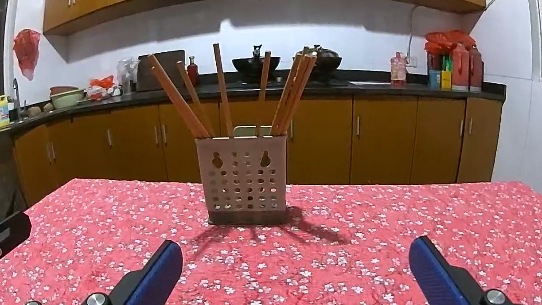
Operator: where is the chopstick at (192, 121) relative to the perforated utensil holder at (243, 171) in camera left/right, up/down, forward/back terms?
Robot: left by 2.6 inches, up by 2.7 inches and back by 1.6 inches
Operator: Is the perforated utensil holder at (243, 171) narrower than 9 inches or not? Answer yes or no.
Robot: yes
